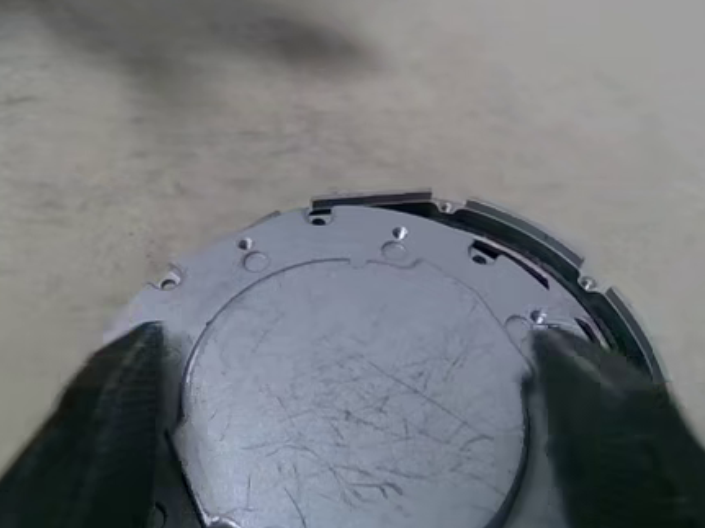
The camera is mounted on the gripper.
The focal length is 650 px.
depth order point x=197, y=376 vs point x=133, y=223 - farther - Point x=133, y=223.
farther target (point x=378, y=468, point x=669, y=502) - Point x=378, y=468.
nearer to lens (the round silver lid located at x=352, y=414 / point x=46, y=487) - Point x=46, y=487.
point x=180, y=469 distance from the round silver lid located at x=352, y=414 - 3 cm.
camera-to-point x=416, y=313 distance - 11 cm.
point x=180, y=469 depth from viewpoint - 9 cm.
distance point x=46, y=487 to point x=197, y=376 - 4 cm.
